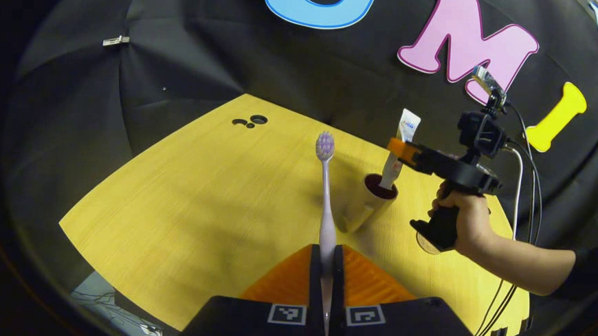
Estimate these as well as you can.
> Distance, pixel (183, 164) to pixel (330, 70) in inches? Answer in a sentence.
Between pixel (183, 164) and pixel (330, 70), the distance is 18.7 inches.
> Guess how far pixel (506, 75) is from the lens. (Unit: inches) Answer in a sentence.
The distance between the camera and pixel (506, 75) comes out to 13.3 inches.
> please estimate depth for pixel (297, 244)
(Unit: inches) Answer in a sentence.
Pixel (297, 244) has a depth from the camera of 14.8 inches.
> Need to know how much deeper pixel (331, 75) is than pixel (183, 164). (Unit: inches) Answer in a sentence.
The distance from the camera to pixel (331, 75) exceeds that to pixel (183, 164) by 4.9 inches.
